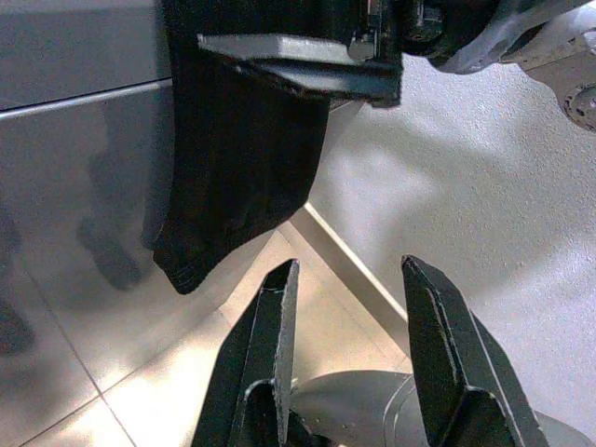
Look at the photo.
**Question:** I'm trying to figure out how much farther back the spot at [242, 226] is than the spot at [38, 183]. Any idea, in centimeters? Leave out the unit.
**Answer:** 15.0

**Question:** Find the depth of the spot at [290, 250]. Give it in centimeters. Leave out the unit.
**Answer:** 86.2

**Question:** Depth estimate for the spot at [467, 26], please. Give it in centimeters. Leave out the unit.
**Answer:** 14.3

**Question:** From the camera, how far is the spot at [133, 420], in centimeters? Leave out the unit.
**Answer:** 61.1

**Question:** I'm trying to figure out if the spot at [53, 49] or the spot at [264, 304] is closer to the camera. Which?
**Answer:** spot at [264, 304]

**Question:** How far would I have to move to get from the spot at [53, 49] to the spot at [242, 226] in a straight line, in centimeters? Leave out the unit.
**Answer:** 20.3

